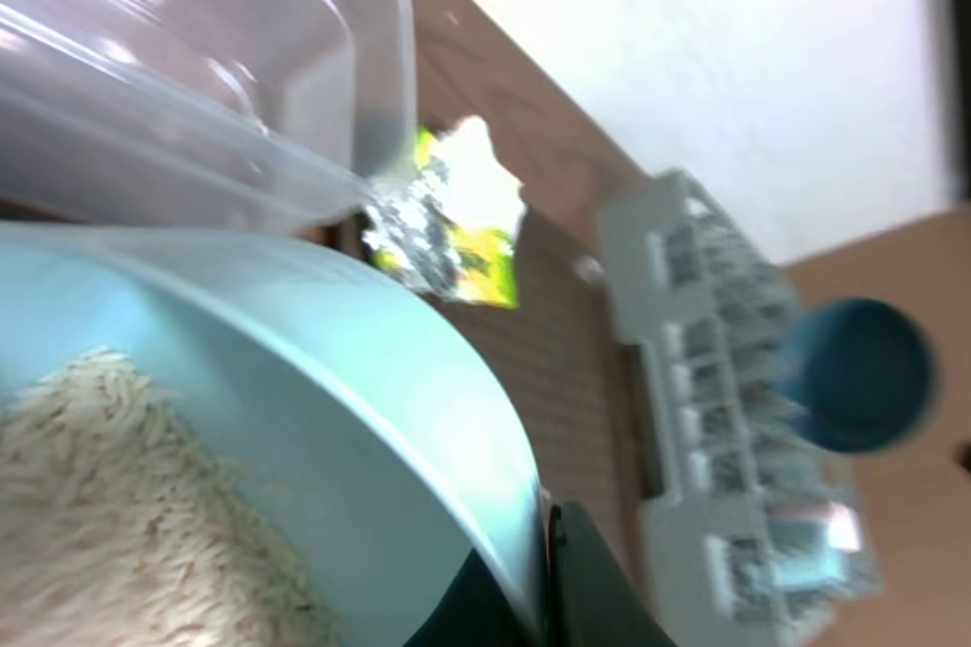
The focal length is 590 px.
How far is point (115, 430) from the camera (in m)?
0.110
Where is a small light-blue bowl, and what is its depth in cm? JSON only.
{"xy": [856, 349], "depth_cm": 77.8}
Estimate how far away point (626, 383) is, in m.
0.559
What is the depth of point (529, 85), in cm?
58.6
